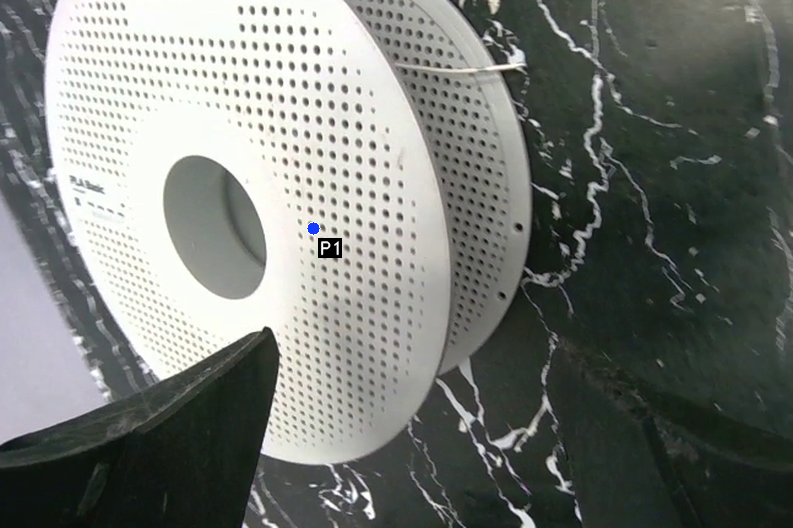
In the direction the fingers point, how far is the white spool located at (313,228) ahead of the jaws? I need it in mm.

36mm

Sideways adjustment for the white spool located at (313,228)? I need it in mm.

left by 30mm

